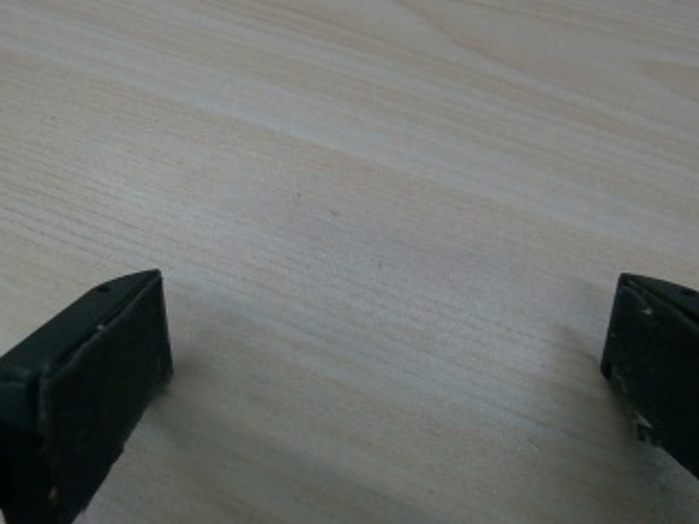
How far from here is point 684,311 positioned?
71 mm

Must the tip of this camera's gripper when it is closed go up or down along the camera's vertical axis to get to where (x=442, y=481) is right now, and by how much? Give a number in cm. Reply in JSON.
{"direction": "down", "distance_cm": 3.5}

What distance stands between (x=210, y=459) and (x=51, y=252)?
63mm

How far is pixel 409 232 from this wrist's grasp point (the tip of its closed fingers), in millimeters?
16

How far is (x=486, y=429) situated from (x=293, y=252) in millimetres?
57

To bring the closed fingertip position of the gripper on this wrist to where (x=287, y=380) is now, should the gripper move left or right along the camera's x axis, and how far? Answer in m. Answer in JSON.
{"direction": "left", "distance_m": 0.021}

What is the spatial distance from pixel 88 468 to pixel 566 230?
4.30 inches

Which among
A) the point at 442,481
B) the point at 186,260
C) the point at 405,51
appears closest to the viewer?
the point at 442,481

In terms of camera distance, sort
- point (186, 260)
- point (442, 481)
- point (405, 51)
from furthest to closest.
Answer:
point (405, 51) > point (186, 260) > point (442, 481)

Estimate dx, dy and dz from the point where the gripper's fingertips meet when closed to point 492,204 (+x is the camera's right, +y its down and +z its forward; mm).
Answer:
(28, -21, 7)

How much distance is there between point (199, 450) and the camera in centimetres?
9.2

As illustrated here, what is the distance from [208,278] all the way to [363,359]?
0.131 feet

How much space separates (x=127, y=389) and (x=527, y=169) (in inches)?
4.18

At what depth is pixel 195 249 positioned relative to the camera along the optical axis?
11.2cm

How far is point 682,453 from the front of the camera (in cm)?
7.1

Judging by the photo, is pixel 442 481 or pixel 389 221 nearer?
pixel 442 481

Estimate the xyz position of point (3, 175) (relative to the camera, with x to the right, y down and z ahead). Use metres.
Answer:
(-0.090, -0.022, 0.122)

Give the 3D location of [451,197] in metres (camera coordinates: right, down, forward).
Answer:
(0.026, -0.016, 0.120)

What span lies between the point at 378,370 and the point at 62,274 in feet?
0.249

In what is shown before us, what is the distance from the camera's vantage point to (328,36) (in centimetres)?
14.8

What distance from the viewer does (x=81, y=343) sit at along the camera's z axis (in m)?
0.061

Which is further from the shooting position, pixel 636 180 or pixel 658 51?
pixel 658 51

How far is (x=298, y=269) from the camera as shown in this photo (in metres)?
0.110

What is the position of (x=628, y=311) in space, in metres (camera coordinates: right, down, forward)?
(0.048, 0.008, 0.082)

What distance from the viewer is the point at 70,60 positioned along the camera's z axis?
0.465 feet

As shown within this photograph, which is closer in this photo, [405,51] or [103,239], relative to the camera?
[103,239]

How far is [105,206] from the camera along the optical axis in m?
0.118
